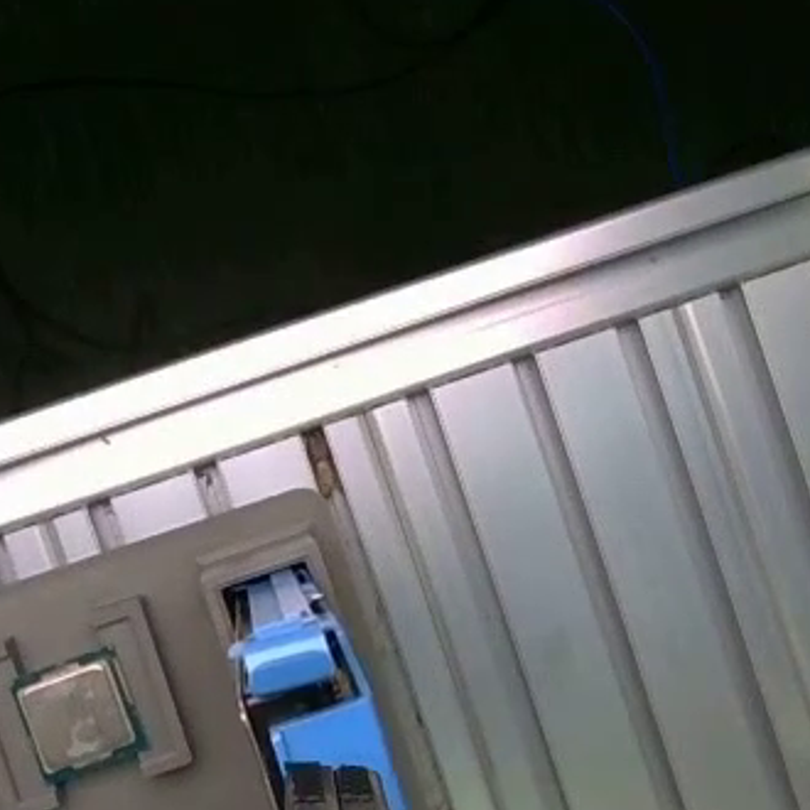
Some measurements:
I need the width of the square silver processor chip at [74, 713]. roughly 3.2 centimetres
